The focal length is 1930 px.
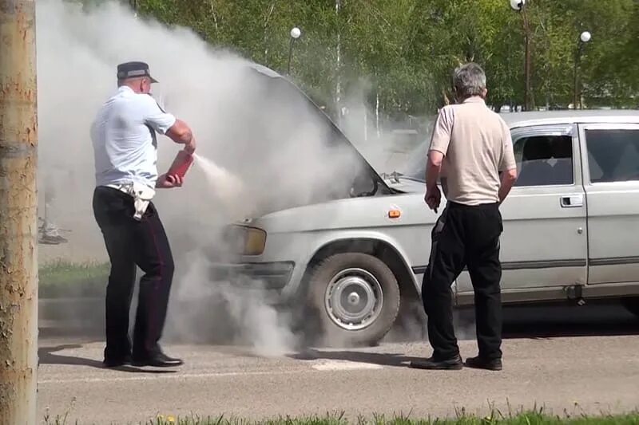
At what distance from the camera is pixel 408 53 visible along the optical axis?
54687mm

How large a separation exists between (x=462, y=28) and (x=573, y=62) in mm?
3952

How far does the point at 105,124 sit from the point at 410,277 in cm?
298

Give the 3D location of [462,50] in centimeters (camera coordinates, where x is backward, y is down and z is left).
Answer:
(-6200, -520, -457)

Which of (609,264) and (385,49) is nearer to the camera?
(609,264)

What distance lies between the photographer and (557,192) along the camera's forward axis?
48.8ft

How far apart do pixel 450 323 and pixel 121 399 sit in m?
2.47

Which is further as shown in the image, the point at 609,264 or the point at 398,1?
the point at 398,1

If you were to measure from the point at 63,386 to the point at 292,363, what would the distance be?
1.95 metres

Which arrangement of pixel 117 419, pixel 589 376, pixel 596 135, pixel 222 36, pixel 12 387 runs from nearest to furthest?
pixel 12 387 → pixel 117 419 → pixel 589 376 → pixel 596 135 → pixel 222 36

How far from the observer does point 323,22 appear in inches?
1925

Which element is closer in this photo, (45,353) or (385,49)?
(45,353)

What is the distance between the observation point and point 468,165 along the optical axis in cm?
1273

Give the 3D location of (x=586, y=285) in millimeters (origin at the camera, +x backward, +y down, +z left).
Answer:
(-15008, 564, -2074)

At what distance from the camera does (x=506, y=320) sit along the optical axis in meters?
17.2

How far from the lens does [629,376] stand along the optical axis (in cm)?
1289

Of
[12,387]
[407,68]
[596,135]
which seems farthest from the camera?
[407,68]

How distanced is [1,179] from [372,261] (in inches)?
323

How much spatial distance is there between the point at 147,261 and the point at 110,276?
1.51 ft

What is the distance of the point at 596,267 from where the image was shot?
14937 mm

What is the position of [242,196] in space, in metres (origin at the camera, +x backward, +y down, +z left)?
(-15.67, -0.13, 0.62)

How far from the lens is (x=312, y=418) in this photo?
1027cm

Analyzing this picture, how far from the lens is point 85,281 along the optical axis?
1905 cm
